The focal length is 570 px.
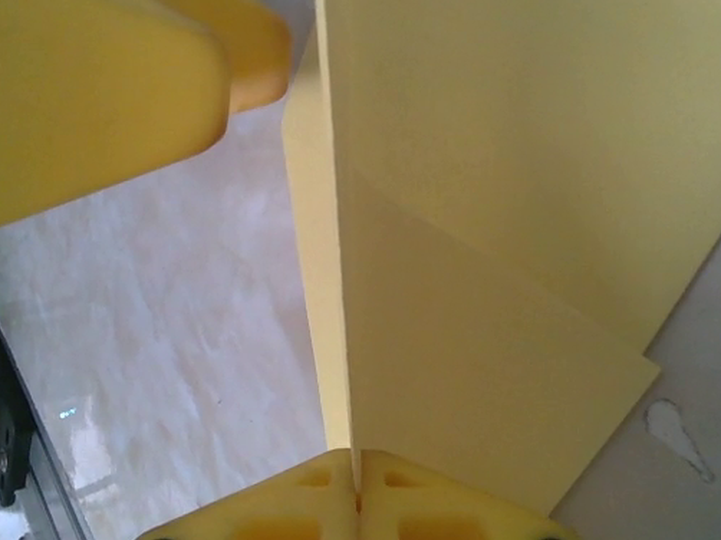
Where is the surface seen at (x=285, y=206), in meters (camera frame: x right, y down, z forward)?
(-0.019, -0.016, 0.143)

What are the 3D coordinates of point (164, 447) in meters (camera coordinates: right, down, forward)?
(-0.068, 0.062, 0.195)

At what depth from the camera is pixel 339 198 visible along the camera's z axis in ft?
0.371

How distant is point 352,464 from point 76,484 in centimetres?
23.4

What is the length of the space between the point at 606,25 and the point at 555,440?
6.6cm

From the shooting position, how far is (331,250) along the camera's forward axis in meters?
0.131

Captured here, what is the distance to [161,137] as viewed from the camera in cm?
7.3

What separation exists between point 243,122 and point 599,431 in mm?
117

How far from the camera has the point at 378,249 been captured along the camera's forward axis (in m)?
0.112

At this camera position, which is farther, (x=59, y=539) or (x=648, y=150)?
(x=59, y=539)

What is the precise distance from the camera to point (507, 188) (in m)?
0.098

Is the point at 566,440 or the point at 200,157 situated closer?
the point at 566,440

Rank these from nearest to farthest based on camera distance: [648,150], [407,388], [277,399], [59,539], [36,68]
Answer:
1. [36,68]
2. [648,150]
3. [407,388]
4. [277,399]
5. [59,539]

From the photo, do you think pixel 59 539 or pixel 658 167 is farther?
pixel 59 539

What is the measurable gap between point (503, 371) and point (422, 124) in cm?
4.9

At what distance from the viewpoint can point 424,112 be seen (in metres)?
0.108

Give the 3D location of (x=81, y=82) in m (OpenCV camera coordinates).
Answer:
(-0.032, -0.022, 0.064)

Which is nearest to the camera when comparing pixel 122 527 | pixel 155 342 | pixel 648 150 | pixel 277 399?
pixel 648 150

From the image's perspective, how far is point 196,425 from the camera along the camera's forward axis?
0.179 m

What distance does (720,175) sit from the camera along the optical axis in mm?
75

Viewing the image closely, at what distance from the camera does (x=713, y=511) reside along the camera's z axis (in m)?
0.078

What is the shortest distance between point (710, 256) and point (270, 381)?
10.7 centimetres

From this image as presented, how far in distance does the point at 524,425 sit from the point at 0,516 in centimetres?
40.2
